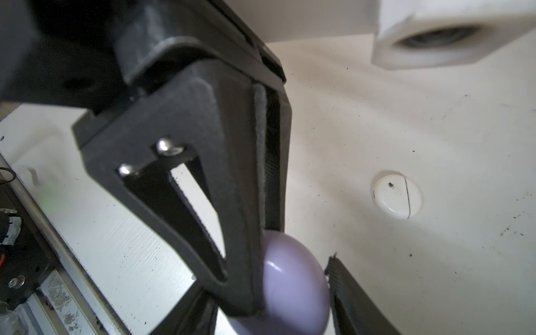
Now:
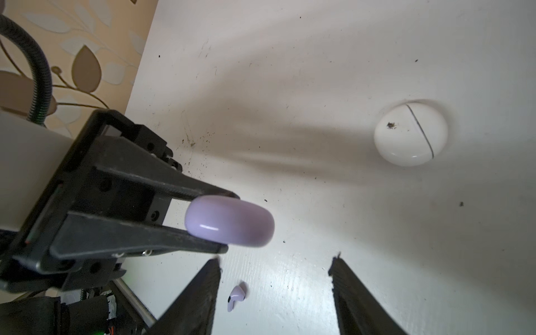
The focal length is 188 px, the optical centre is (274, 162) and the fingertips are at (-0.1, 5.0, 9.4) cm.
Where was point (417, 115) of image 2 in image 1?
[408, 186]
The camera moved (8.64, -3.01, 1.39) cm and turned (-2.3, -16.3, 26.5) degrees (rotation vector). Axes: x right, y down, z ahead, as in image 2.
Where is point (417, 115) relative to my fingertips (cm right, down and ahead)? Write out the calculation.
Match in image 1: (408, 186)
Lens distortion: small
Without the rotation = (408, 186) rotated by (2.3, 16.3, -26.5) degrees = (505, 88)
Shift in x = 505 - 417 = 88 px
Pixels from centre = 505 - 274 = 231 px
Depth = (focal length * move right - pixels from centre * move ahead) / shift = (188 * 8.64 - 231 * 1.39) / 88 = (1624.32 - 321.09) / 88 = 1303.23 / 88 = 14.8 cm
Right of the camera: about 11.2 cm
Down from the camera: about -3.5 cm
Offset = (right, down, depth) - fingertips = (11.2, -3.5, 14.8) - (-0.1, 5.0, 9.4) = (11.3, -8.5, 5.4) cm
Between the fingers? no
